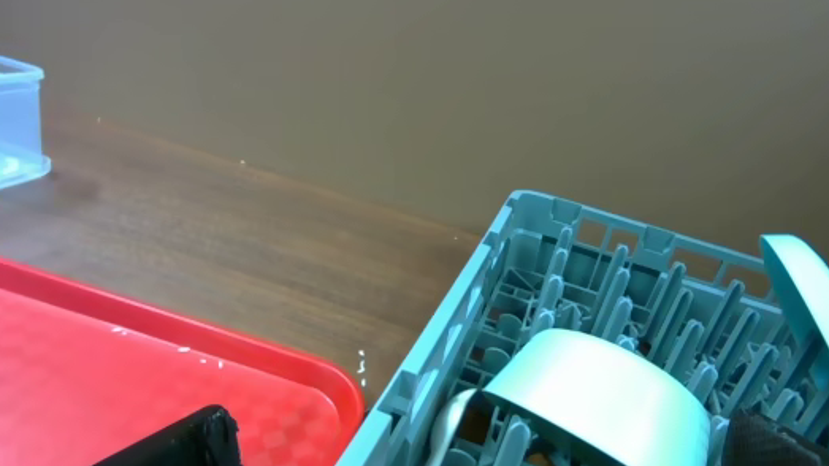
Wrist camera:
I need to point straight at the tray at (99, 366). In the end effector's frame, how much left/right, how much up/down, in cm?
23.9 cm left, then 13.1 cm down
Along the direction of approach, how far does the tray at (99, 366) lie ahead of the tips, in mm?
about 184 mm
